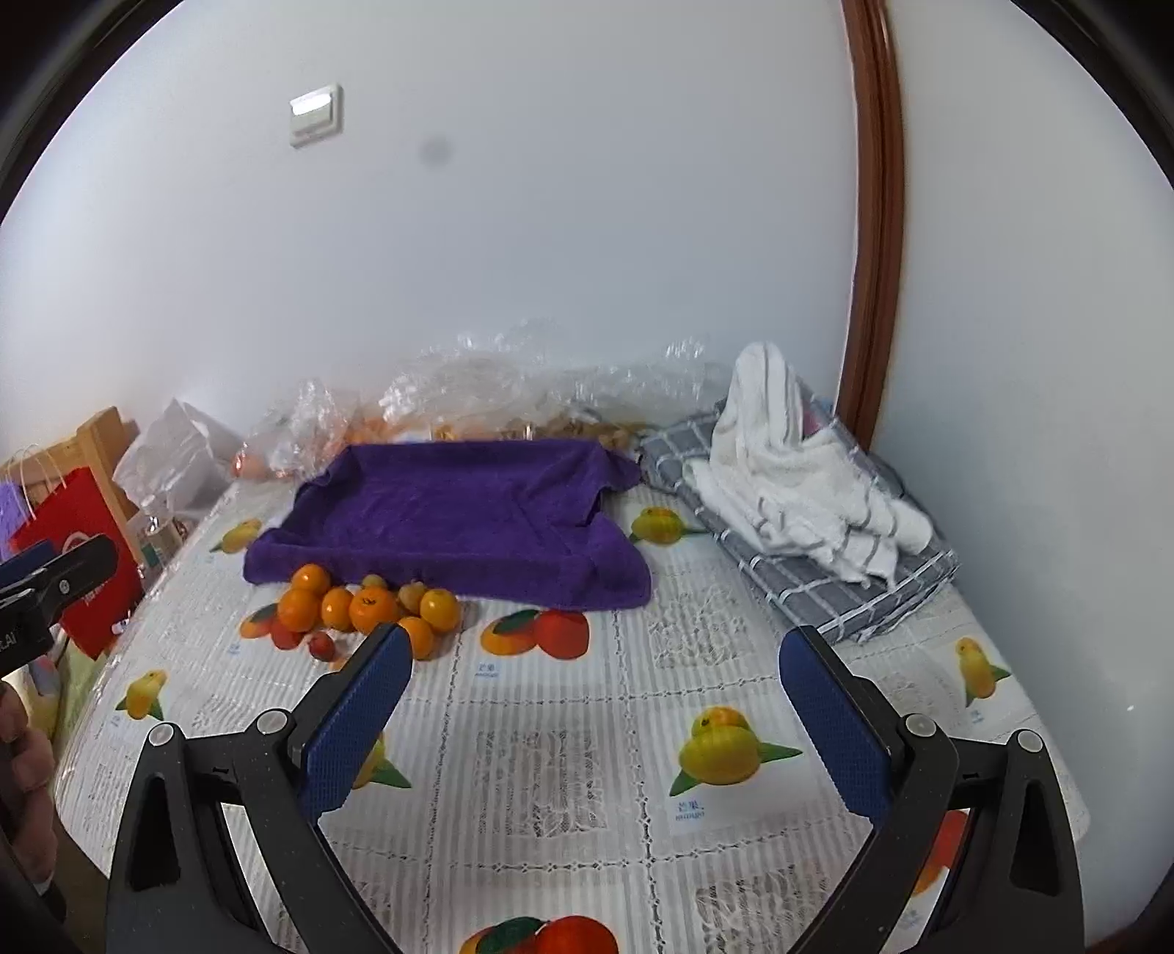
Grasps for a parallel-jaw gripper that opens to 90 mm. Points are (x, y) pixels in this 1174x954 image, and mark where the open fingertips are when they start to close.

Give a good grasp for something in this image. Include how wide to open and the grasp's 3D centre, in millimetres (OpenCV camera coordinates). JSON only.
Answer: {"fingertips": [[304, 647], [346, 657]], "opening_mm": 45, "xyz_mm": [-218, 122, 300]}

